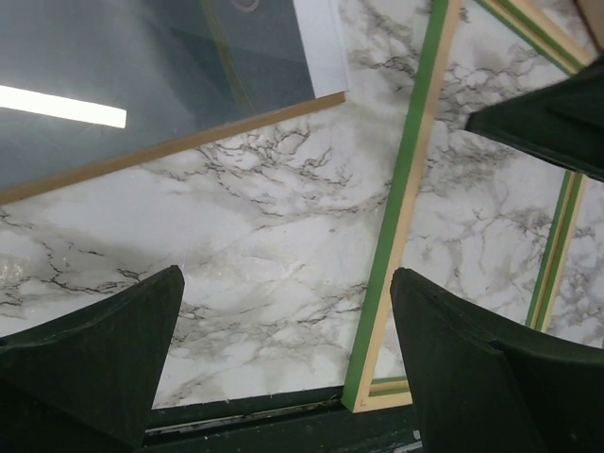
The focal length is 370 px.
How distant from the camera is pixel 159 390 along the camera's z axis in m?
0.270

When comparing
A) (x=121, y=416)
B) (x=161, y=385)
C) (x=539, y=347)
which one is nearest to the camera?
(x=539, y=347)

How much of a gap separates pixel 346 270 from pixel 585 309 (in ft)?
1.741

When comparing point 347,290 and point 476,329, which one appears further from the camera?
point 347,290

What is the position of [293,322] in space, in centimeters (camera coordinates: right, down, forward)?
(-0.9, 7.9, 32.0)

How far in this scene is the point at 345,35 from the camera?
297mm

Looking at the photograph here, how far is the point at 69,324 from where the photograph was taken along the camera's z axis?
0.088m

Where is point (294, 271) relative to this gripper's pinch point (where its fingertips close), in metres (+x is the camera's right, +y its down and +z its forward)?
(-0.002, 0.015, 0.163)

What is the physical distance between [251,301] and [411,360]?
0.630 feet

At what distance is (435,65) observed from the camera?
12.83 inches

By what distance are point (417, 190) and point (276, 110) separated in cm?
17.2

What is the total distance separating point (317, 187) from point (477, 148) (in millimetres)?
210

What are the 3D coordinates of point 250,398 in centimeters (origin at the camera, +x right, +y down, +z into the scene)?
(-4.6, 14.3, 31.3)

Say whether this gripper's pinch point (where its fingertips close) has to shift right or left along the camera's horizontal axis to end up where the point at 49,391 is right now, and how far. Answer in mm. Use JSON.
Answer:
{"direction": "left", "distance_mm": 42}

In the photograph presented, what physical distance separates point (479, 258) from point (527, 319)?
6.55 inches

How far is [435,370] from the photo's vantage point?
10.0cm

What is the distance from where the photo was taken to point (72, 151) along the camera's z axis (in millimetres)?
214

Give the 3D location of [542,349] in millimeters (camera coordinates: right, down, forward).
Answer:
(44, 22, 68)

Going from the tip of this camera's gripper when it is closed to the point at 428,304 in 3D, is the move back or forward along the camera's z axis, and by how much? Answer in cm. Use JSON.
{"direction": "back", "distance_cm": 4.5}

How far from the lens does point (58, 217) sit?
0.720 feet

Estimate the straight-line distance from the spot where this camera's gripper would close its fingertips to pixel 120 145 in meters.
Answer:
0.150

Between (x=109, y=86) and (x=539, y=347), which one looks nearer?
(x=539, y=347)

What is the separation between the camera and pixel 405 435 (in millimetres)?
430

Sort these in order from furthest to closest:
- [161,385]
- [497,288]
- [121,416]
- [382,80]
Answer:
1. [497,288]
2. [382,80]
3. [161,385]
4. [121,416]

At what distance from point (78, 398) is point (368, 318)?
0.972 feet

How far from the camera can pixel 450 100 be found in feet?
1.212

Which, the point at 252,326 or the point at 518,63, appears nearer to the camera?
the point at 252,326
